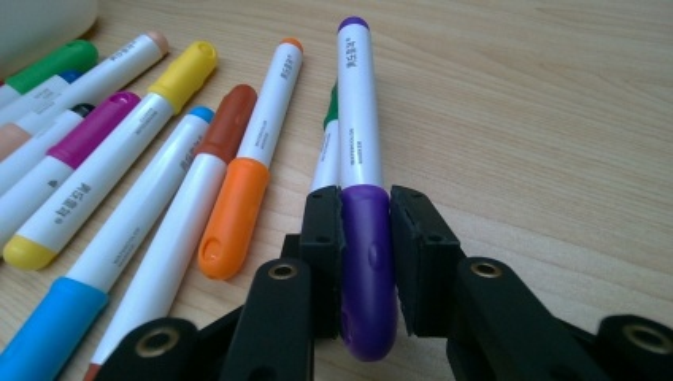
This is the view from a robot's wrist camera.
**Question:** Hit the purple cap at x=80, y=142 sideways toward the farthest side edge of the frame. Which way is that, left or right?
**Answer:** right

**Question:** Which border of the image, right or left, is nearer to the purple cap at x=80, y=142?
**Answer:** left

